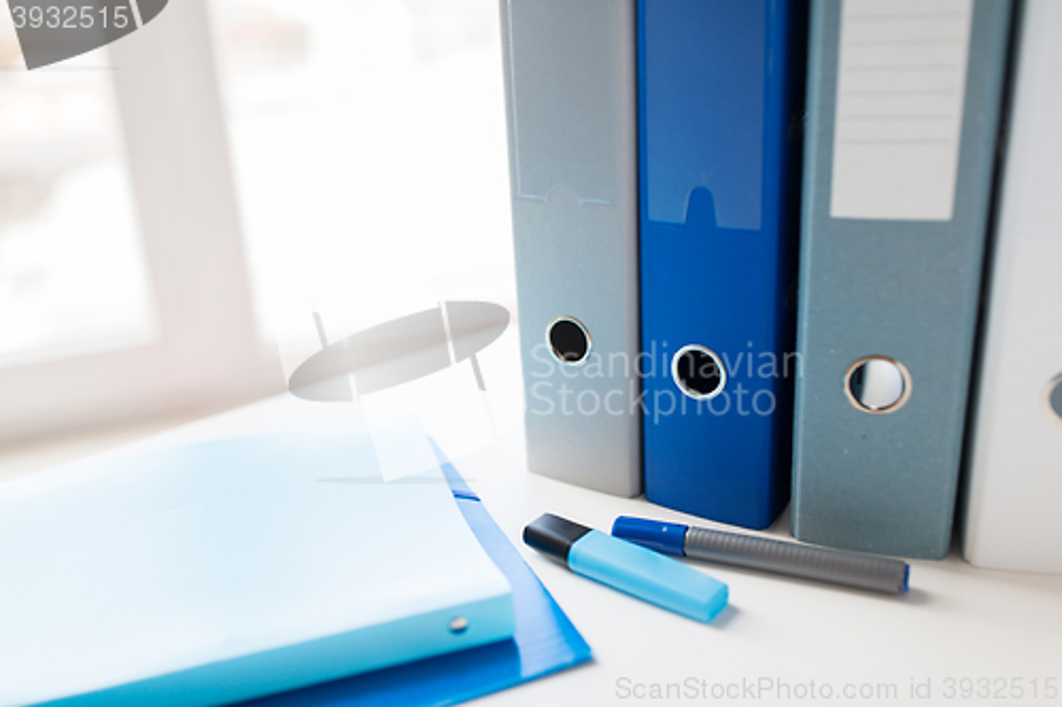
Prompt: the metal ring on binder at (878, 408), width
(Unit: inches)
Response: 1.1 inches

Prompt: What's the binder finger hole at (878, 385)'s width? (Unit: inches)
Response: 1.1 inches

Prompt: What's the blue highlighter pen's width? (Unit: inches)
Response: 0.8 inches

